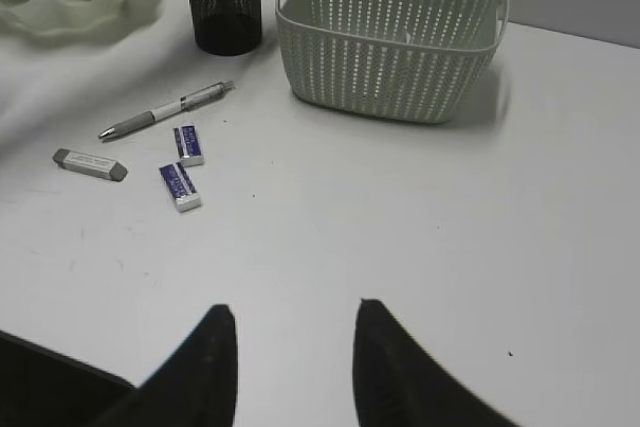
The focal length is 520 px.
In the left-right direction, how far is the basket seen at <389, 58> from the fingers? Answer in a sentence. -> Measured sideways from the fingers, the position of the basket seen at <389, 58> is 87 mm right.
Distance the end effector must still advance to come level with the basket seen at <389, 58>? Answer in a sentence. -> The along-axis distance from the fingertips to the basket seen at <389, 58> works out to 375 mm.
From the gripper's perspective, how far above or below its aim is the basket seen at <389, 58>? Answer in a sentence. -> Seen from the wrist camera, the basket seen at <389, 58> sits off the gripper axis vertically, at 25 mm up.
